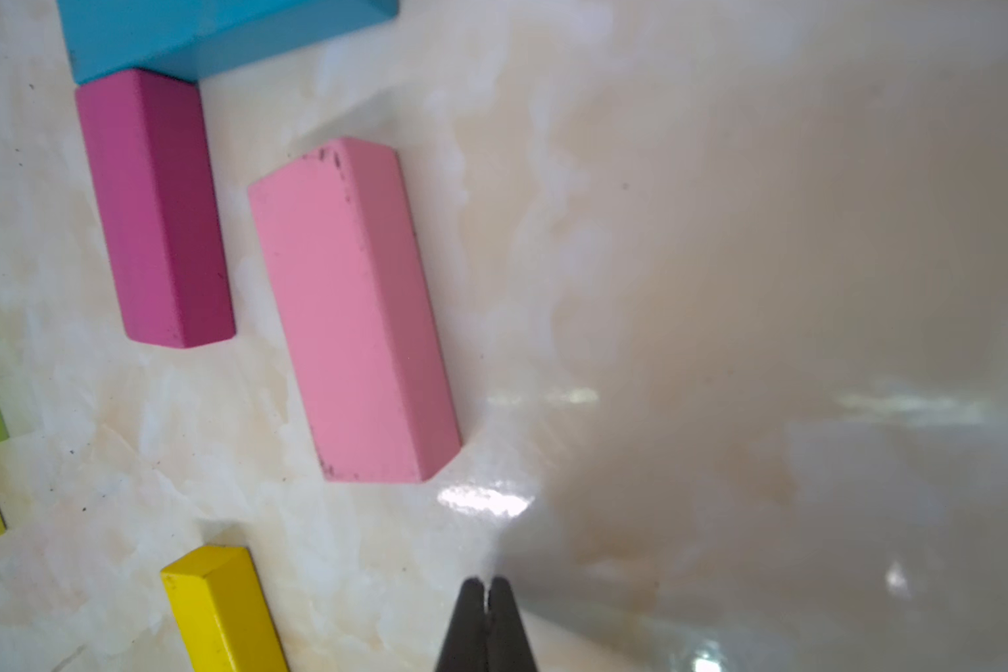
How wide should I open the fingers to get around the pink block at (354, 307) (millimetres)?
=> 30
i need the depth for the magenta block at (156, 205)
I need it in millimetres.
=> 103
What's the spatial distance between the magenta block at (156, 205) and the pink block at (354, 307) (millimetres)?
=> 63
